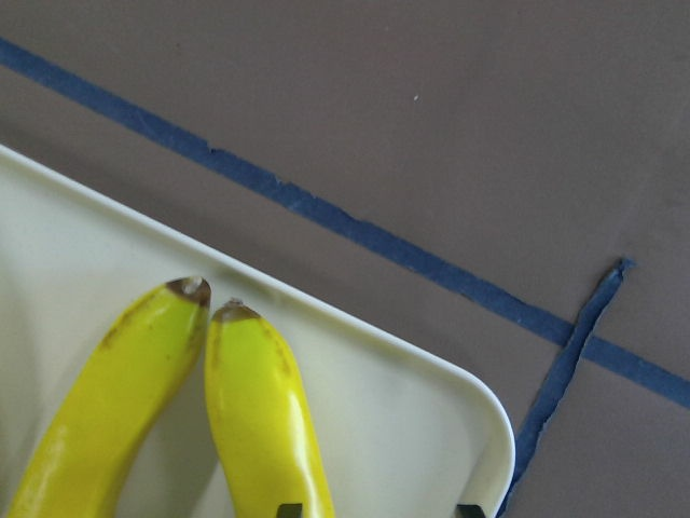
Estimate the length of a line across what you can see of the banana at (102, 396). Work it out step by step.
Real size ≈ 3.0 cm
Edges: (75, 382), (152, 423)
Size in pixels = √((152 − 75)² + (423 − 382)²) = 87 px
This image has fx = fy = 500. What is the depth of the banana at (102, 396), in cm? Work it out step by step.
Distance = focal length × real size / size in pixels = 500 × 3.0 / 87 = 17.2 cm
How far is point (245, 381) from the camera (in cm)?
17.1
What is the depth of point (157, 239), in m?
0.201
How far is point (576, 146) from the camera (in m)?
0.197
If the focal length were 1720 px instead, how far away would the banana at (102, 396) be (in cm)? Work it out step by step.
Distance = focal length × real size / size in pixels = 1720 × 3.0 / 87 = 59.3 cm
